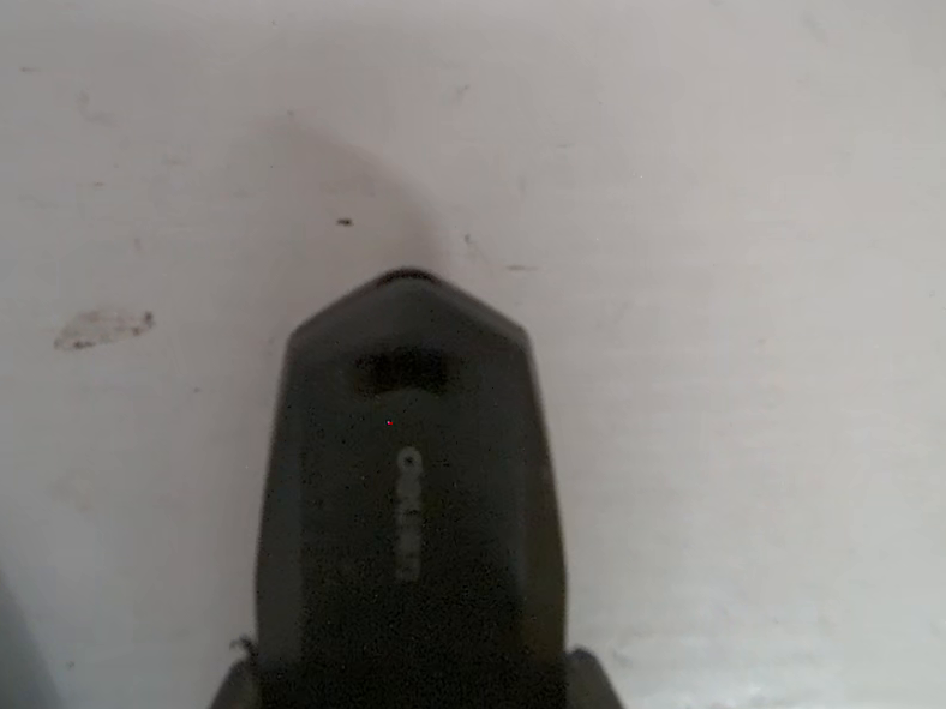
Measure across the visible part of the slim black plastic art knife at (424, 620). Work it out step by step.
True size ≈ 3.2 cm
Endpoints: (258, 620), (563, 620)
Apparent size = 563 - 258 = 305 px
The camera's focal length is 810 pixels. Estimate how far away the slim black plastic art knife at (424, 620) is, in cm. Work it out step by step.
Depth = focal length * true size / apparent size = 810 * 3.2 / 305 = 8.5 cm
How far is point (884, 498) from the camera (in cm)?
10.6
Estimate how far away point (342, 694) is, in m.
0.078
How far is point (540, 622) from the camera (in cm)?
8.3
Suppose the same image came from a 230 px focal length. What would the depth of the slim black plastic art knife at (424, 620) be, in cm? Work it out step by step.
Depth = focal length * true size / apparent size = 230 * 3.2 / 305 = 2.4 cm
